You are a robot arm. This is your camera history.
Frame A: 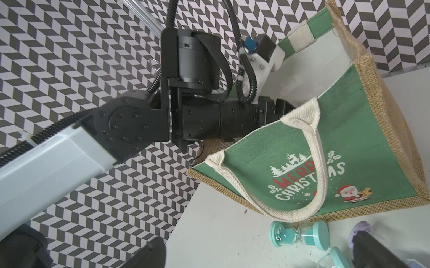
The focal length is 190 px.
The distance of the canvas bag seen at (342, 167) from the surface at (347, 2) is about 33 centimeters.
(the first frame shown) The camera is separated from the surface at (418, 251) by 19 centimeters.
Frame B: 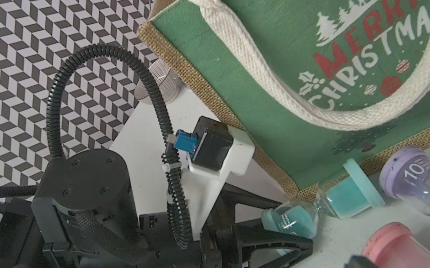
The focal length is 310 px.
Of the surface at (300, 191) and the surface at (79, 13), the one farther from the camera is the surface at (79, 13).
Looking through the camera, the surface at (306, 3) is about 19 centimeters away.
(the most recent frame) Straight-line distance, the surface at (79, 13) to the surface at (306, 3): 66 centimeters.
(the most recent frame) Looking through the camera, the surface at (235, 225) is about 28 centimeters away.
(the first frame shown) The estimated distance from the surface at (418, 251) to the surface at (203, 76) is 34 centimeters.
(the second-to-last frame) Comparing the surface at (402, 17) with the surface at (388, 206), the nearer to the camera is the surface at (388, 206).
